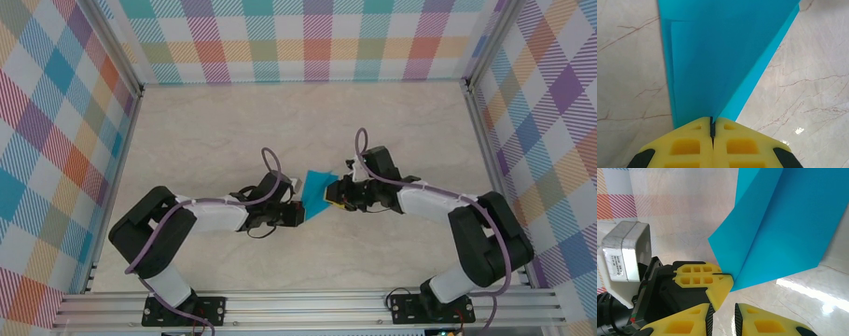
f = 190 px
For the folded sheet at 724,28, what's the left/right correction for the gripper?
Answer:
6 mm to the right
How far past the fingertips, in the pointing direction, is the folded sheet at 724,28?
1. 23 mm
2. 36 mm
3. 14 mm
Answer:
2. 36 mm
What vertical jog, in the gripper frame, puts the fingertips in line with the folded sheet at 724,28?
1. 40 mm up
2. 40 mm down
Answer:
1. 40 mm up
